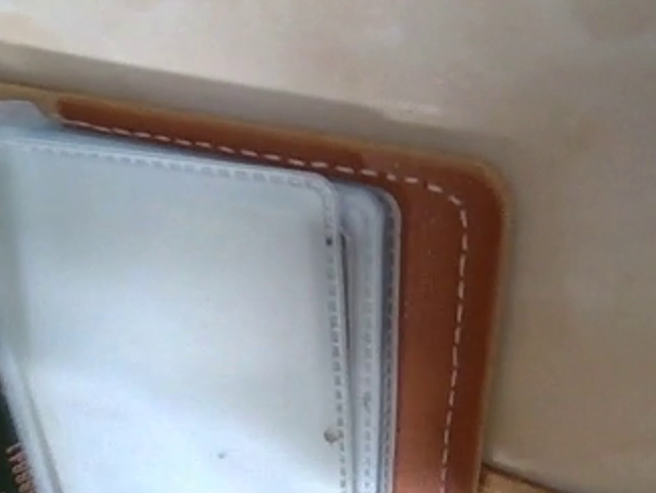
Q: The surface at (548, 5) is how far from the camera (centimeters)? Return JSON.
A: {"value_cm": 7.4}
Q: is the camera less than 14 cm away from the surface at (461, 61)
Return JSON.
A: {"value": true}
Q: how far away is the surface at (391, 77) from the camera in this shot
Use centimeters. Return JSON.
A: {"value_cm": 8.4}
Q: How far away does the surface at (590, 312) sit from the point where this was shot (centimeters)? Return JSON.
A: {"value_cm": 8.5}
Q: How far does the camera sit from the surface at (178, 324) (centimeters)? Return JSON.
A: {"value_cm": 10.0}
Q: Can you tell how far the surface at (190, 91) is from the camera (centimeters)? Return JSON.
A: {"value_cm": 9.7}
Q: In this photo, does the surface at (33, 413) lie less than 30 cm from the point the shot was taken from? Return JSON.
A: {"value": true}
